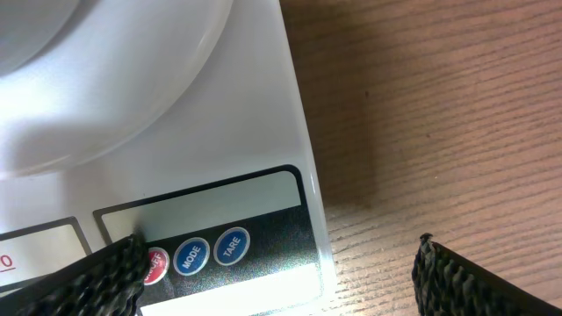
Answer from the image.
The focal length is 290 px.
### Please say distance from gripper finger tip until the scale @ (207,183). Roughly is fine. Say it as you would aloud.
three centimetres

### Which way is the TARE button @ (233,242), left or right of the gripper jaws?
left

